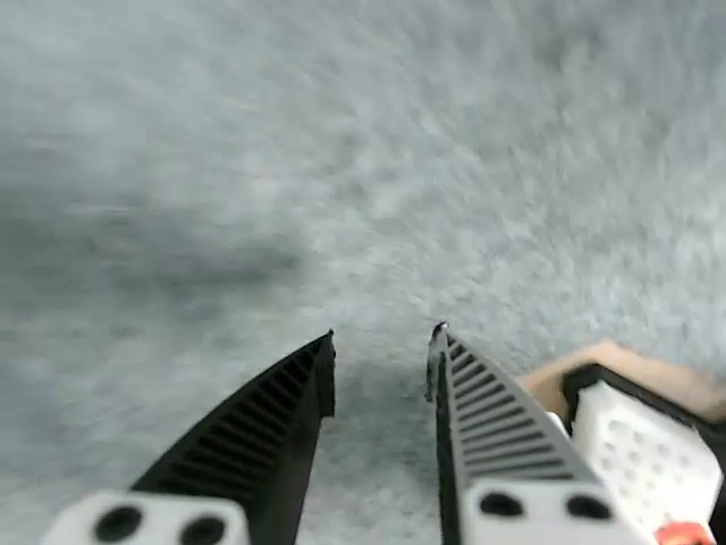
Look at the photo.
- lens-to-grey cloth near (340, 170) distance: 159mm
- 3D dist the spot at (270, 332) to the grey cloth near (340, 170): 65mm
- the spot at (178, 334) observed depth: 188mm
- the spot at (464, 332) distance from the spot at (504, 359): 19mm
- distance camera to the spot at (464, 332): 187mm
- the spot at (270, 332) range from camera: 185mm
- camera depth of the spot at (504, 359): 191mm
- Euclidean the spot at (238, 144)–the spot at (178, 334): 76mm
